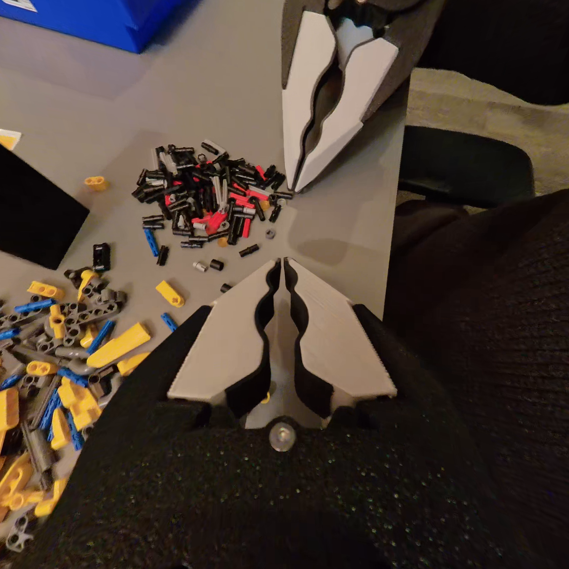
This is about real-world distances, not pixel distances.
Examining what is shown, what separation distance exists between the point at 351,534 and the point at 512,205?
0.250 metres

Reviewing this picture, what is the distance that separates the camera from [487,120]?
1.128 m

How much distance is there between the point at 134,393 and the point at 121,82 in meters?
0.321

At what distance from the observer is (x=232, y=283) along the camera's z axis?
0.603 feet

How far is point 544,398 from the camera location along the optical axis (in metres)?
0.111

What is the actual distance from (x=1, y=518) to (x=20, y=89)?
362 millimetres

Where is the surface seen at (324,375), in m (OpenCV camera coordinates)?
(0.011, 0.026, 0.069)

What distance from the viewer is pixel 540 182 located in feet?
3.399

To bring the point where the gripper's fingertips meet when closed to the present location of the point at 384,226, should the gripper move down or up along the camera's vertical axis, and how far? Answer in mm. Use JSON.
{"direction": "up", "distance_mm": 33}

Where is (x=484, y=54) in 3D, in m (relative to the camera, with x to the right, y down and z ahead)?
(0.179, -0.206, 0.214)

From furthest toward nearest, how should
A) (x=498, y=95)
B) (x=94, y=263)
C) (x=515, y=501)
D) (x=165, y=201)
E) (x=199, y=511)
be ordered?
(x=498, y=95) → (x=165, y=201) → (x=94, y=263) → (x=515, y=501) → (x=199, y=511)

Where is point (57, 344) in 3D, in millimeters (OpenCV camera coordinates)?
(-155, 41, 163)

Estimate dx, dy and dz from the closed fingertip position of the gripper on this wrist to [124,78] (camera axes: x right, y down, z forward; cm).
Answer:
(-16.4, -19.7, 9.2)

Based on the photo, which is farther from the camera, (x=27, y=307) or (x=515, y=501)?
(x=27, y=307)

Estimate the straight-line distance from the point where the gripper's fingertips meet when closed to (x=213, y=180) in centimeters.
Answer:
10.9

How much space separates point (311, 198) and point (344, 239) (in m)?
0.047

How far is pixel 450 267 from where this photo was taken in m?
0.183

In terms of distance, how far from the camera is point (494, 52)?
211mm

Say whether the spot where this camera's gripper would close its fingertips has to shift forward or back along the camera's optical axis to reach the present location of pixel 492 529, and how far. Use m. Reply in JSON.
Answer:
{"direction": "back", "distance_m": 0.112}

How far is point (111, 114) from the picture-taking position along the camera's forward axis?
0.231 metres

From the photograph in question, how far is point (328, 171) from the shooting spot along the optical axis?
0.699ft

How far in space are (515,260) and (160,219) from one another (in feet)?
0.811

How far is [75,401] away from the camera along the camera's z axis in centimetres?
15.4

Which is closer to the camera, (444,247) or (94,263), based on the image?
(94,263)

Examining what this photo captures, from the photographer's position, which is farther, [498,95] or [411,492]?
[498,95]

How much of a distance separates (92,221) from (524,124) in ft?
5.686

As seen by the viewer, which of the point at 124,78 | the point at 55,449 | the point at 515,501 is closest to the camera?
the point at 515,501
